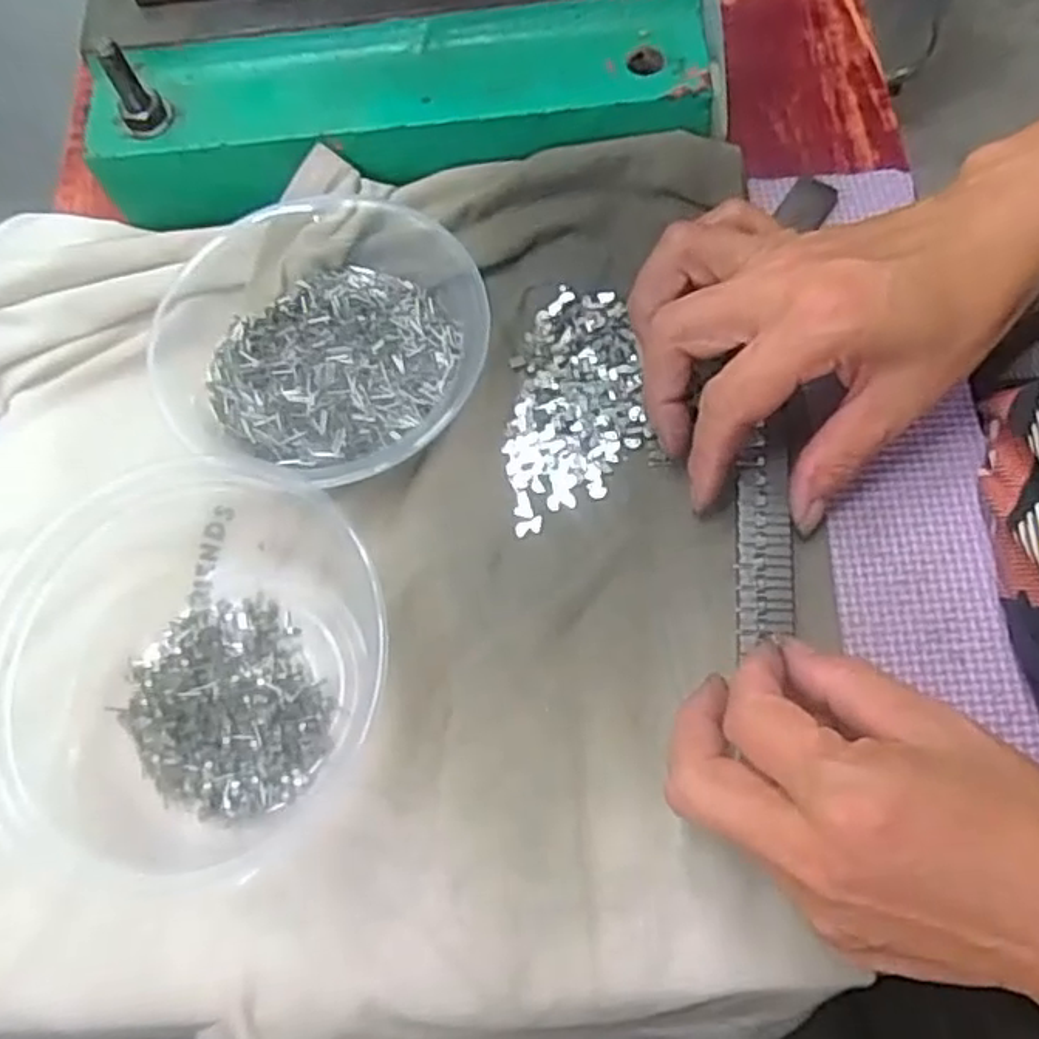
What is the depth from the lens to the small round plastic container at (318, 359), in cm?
34.1
